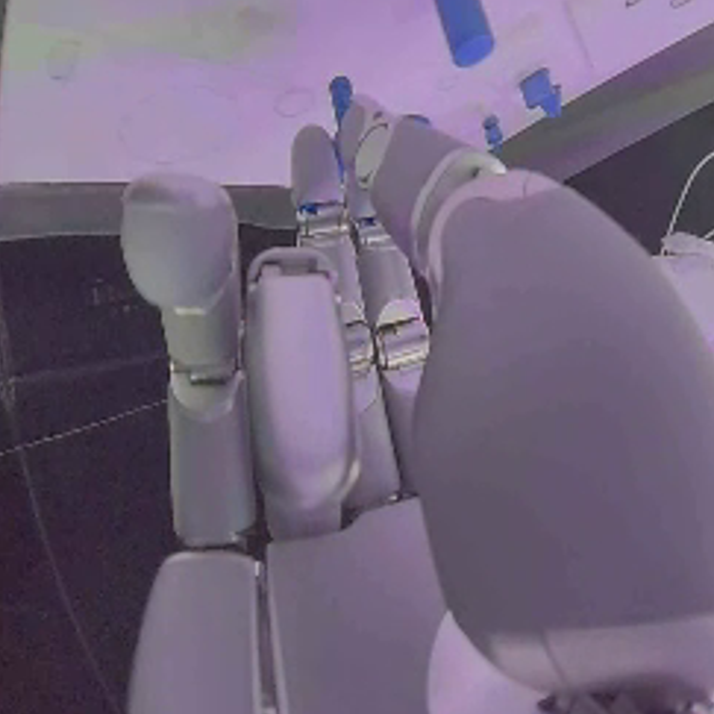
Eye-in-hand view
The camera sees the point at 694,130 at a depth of 49.2 cm.
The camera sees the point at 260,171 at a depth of 27.2 cm.
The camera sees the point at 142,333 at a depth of 74.2 cm.
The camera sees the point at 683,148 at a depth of 51.5 cm.
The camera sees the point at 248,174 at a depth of 27.0 cm.
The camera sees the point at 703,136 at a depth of 48.4 cm.
